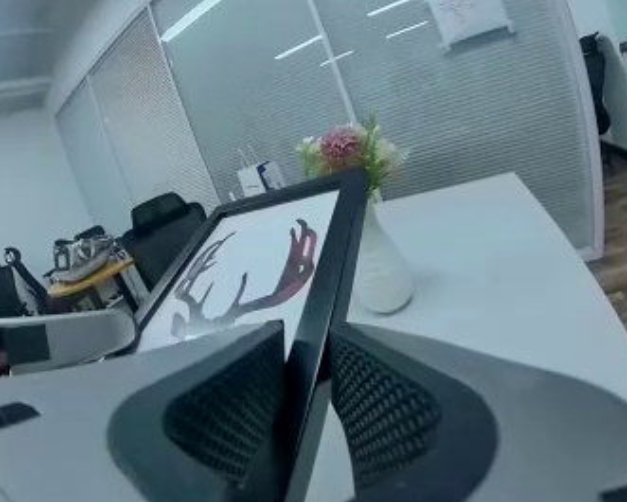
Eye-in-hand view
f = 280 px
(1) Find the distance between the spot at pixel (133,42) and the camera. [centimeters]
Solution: The depth is 167.3 centimeters.
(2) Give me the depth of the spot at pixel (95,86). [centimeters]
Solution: 208.7 centimeters from the camera.
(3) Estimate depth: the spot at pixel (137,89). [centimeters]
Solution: Estimated at 188.8 centimeters.
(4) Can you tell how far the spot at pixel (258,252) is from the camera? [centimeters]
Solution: I'd estimate 16.2 centimeters.
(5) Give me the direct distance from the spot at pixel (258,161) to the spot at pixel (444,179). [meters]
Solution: Looks like 1.116 meters.
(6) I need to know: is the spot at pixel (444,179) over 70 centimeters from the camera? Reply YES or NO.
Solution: YES
